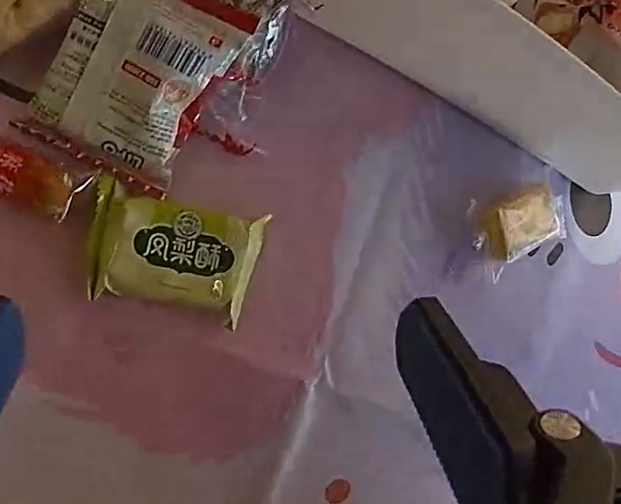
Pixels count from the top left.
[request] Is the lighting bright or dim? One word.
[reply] Dim
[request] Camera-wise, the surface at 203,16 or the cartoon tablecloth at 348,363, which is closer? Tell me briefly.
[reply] Looks like the surface at 203,16.
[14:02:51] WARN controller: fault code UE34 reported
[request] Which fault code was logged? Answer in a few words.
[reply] UE34
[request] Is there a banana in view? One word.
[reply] No
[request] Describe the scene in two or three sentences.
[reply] Several wrapped snacks lie on a pink and purple surface with a cartoon print, including a green packet with Chinese writing and a small yellowish block in clear wrap. A white box sits at the upper right, and dark gripper parts reach in from the lower edges.
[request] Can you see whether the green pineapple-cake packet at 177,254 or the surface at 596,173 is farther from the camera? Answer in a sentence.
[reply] The farther one is the surface at 596,173.
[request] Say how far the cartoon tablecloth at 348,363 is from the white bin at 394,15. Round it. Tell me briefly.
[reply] ~15 cm
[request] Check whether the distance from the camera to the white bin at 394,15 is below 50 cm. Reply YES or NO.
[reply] YES.
